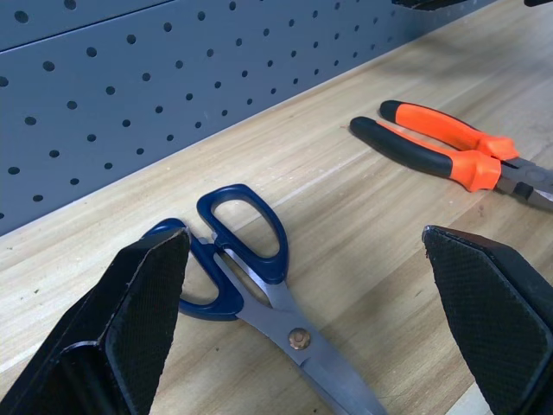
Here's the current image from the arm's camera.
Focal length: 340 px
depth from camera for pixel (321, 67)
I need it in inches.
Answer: 12.6
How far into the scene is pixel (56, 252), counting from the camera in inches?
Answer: 8.3
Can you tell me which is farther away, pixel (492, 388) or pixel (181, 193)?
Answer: pixel (181, 193)
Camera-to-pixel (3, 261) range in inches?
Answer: 8.3
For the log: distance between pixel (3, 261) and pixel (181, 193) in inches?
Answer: 4.6
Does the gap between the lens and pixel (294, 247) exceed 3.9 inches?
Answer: yes
